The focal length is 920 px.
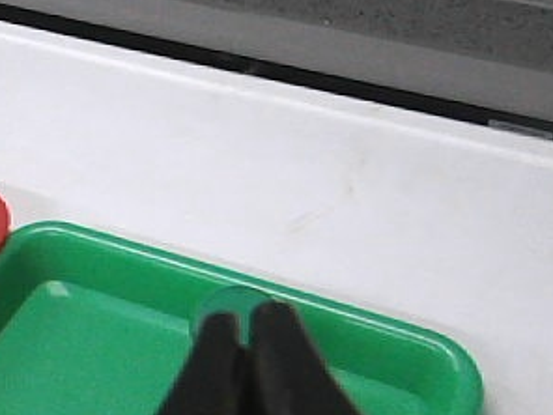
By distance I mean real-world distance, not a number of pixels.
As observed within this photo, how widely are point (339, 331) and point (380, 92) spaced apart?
0.22 metres

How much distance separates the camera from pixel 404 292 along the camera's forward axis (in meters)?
0.49

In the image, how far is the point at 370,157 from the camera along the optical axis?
0.56 metres

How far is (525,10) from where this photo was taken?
20.19 inches

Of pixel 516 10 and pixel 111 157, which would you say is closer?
pixel 516 10

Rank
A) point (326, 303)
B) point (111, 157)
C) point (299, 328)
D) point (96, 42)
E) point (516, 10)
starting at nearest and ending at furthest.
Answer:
point (299, 328)
point (326, 303)
point (516, 10)
point (111, 157)
point (96, 42)

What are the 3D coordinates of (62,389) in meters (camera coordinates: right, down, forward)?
(-0.101, 0.086, 0.442)

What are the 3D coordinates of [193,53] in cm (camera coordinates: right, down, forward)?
(-5.9, -10.9, 64.2)

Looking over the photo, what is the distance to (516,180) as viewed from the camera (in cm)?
55.0

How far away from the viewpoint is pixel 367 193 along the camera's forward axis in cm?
54.1

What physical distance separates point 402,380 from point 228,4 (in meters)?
0.28

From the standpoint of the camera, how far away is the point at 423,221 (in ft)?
1.72

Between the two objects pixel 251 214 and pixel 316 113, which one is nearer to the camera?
pixel 251 214

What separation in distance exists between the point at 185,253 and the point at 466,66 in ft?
0.69

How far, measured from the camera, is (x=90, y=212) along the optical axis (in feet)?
1.74

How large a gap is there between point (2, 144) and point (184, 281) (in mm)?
182

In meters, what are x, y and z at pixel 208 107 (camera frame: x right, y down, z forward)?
(-0.045, -0.065, 0.597)

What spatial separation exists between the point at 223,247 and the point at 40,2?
269mm

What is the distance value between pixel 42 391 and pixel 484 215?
0.846 feet

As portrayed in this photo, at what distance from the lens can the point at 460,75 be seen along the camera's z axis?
0.57 meters

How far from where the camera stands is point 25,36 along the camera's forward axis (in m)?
0.65

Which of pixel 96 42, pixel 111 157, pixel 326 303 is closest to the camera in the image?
pixel 326 303

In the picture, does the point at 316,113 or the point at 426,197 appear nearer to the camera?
the point at 426,197
